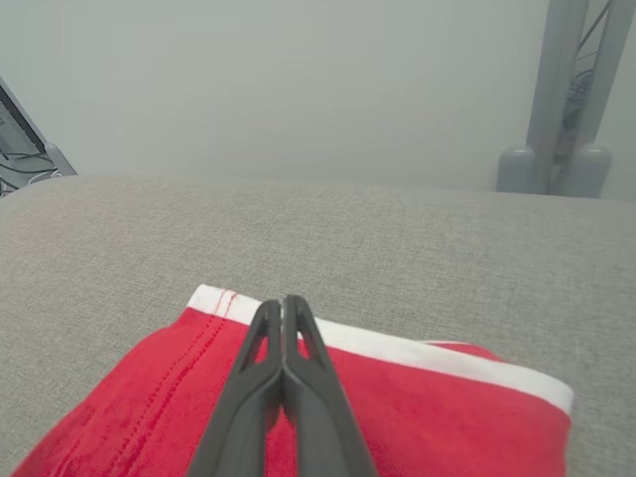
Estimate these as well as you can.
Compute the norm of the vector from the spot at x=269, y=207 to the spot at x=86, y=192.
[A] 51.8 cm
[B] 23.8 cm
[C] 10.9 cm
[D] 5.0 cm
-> B
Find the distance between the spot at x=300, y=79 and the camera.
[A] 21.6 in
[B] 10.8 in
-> A
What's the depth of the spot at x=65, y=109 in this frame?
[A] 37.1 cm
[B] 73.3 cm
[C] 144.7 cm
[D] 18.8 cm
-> B
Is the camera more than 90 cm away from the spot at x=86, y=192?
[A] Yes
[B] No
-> B
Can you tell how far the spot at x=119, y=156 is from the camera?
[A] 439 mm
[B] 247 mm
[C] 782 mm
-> C
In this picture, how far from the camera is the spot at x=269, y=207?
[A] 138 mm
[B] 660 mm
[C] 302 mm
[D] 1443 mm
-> C
